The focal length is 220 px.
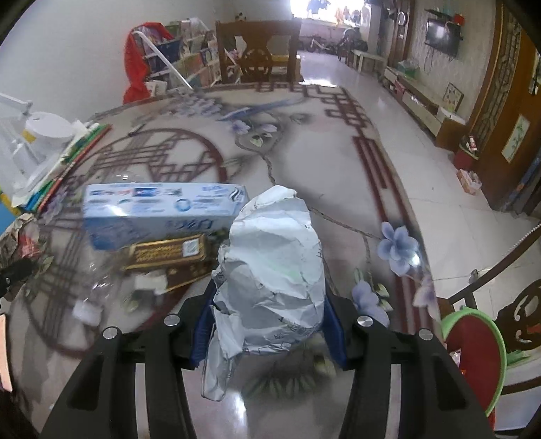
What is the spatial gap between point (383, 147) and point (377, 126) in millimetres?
1919

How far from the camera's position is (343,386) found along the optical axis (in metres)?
0.130

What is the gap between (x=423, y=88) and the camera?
1931 millimetres

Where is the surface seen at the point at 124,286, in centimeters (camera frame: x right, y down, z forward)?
(-15.5, 7.0, 18.4)

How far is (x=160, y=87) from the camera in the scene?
2.602 ft

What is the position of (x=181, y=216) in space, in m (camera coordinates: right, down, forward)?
(-0.067, -0.002, 0.154)

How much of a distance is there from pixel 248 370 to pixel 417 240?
22.4cm

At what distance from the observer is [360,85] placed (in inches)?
104.57

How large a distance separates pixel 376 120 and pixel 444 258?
1586 mm

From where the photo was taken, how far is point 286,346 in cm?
8.4

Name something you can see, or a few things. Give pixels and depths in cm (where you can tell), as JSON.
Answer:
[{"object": "carved wooden chair", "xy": [257, 57], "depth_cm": 83.1}, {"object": "wall-mounted television", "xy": [441, 34]}, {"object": "blue box", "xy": [162, 208], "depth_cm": 14.9}, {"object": "white paper wad", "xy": [275, 267], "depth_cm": 8.5}, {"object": "white book rack", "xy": [183, 60], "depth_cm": 86.4}]

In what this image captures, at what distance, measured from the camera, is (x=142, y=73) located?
2.315 ft

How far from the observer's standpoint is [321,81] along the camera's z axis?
2.594 meters

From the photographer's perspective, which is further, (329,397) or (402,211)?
(402,211)

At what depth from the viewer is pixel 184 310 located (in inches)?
3.25

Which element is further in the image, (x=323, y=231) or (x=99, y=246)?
(x=323, y=231)

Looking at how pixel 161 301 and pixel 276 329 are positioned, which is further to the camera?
pixel 161 301

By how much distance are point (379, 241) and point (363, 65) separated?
4.553 metres
